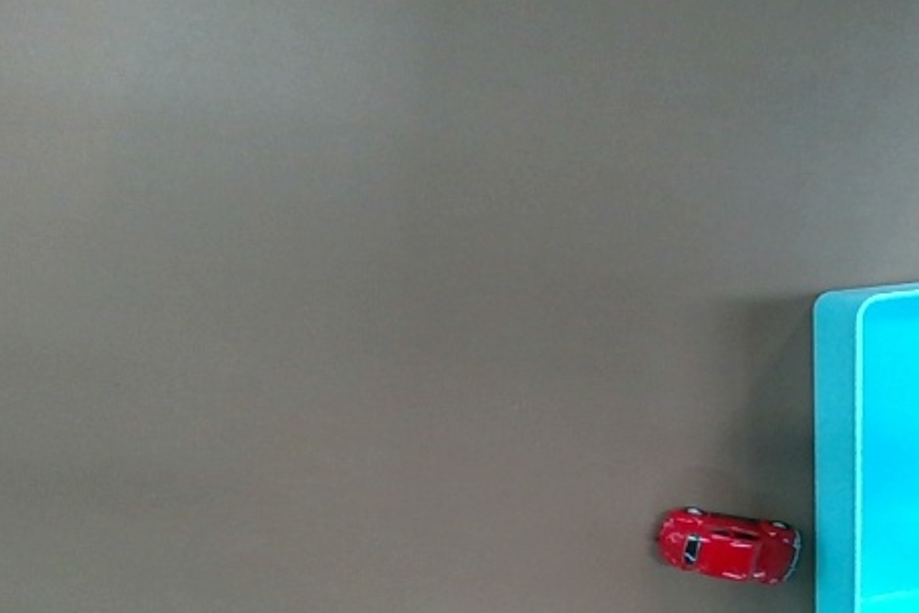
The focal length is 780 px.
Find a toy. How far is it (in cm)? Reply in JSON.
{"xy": [712, 543], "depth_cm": 55.6}
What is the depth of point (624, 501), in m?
0.60
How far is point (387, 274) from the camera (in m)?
0.55
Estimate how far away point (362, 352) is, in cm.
56.4
